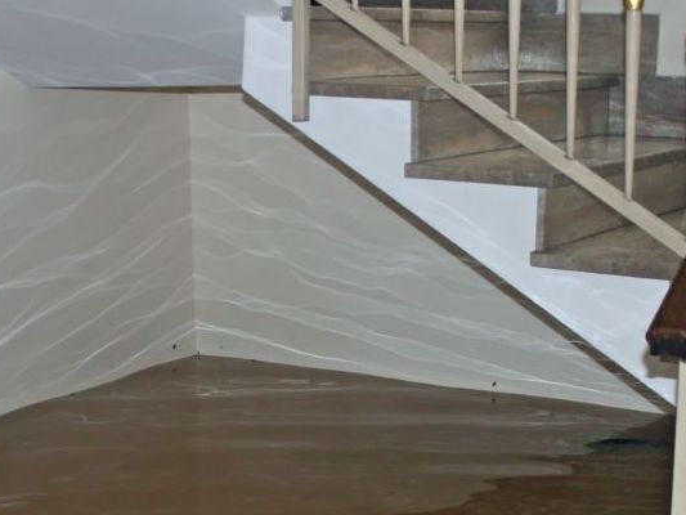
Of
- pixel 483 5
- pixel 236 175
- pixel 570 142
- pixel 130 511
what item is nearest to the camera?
pixel 570 142

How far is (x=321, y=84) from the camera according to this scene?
10.4 feet

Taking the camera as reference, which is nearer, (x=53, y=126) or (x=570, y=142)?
(x=570, y=142)

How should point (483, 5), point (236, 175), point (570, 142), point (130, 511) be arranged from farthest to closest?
point (236, 175) → point (483, 5) → point (130, 511) → point (570, 142)

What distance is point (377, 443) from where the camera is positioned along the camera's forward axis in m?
4.19

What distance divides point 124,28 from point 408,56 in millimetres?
1060

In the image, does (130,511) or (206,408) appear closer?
(130,511)

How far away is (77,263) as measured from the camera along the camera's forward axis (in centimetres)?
483

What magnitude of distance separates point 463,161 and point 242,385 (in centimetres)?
198

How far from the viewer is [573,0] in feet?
9.07

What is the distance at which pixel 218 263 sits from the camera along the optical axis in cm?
536

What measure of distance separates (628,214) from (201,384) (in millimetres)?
2364

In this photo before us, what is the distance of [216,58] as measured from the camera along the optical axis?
12.5 feet

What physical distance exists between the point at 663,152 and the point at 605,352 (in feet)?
2.30

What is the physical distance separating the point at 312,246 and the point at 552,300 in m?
2.19

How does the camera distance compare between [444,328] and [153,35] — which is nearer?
[153,35]

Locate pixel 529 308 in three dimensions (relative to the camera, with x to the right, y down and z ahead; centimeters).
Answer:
(60, 16, 474)

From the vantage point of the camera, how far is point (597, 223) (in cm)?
322

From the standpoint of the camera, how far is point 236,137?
5.20 meters

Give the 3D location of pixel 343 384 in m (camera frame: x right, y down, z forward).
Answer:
(0.00, 0.42, 4.92)

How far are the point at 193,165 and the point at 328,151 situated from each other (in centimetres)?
214

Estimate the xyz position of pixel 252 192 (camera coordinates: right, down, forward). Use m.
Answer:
(-0.32, -0.23, 5.22)

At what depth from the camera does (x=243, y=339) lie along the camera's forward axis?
533 centimetres
